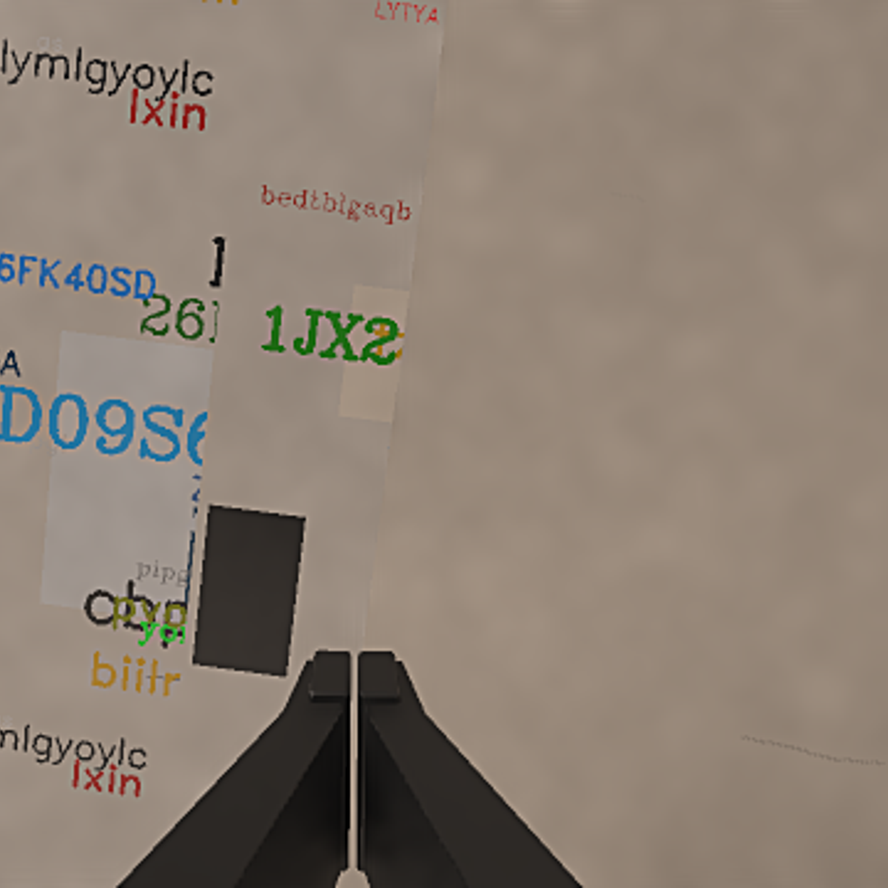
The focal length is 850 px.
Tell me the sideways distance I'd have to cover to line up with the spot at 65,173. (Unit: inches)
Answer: left: 2.5 inches
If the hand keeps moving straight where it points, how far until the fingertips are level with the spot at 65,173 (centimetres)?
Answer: about 7.4 centimetres
